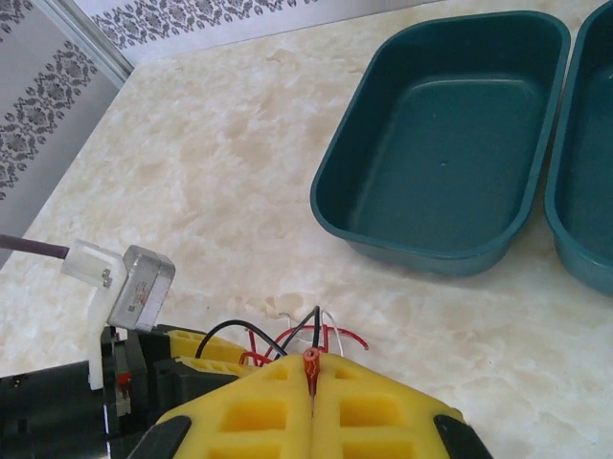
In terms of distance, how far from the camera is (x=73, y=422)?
193 mm

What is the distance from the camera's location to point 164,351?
0.810ft

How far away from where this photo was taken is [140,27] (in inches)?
26.40

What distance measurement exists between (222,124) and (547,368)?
1.534ft

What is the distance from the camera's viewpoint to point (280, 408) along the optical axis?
6.9 cm

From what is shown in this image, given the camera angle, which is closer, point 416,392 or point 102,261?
point 416,392

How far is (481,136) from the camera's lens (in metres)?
0.349

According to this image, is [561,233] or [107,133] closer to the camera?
[561,233]

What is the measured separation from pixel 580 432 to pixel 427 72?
341 mm

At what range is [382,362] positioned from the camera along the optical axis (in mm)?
292

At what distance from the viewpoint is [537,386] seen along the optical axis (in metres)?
0.245

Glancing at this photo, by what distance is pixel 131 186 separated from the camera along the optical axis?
21.63 inches

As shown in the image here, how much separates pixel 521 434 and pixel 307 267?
0.207 metres

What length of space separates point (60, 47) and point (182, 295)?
23.00 inches

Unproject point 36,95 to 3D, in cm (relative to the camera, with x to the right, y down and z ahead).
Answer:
(-47.4, -24.3, 65.4)

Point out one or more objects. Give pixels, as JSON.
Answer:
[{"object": "red cable", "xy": [311, 367]}]

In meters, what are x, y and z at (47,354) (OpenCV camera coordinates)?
(-0.311, 0.145, 0.447)

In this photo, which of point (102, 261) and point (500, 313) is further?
point (500, 313)
